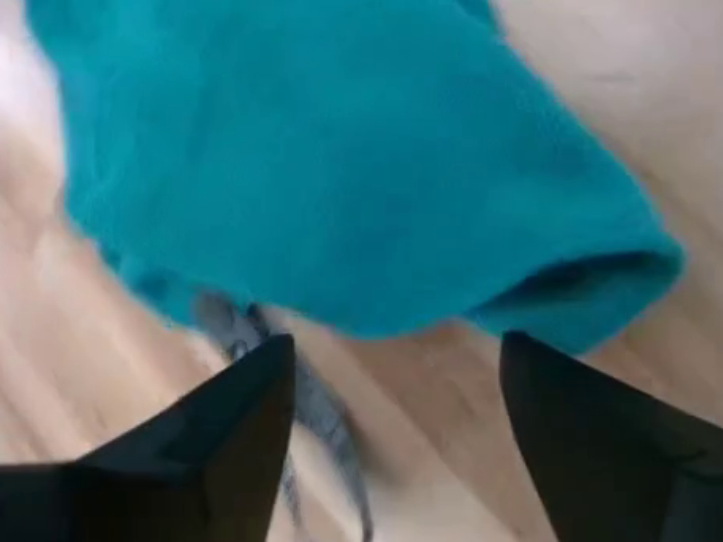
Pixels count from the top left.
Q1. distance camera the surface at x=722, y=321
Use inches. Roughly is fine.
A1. 4 inches

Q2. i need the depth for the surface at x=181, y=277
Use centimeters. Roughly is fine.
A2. 15 centimeters

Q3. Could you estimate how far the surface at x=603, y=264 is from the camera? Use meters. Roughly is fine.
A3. 0.10 meters

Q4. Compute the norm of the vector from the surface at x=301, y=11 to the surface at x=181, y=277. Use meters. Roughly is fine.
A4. 0.08 meters

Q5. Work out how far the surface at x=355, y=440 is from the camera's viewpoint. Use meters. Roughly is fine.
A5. 0.15 meters

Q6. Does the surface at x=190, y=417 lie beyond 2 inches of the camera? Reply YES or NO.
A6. YES

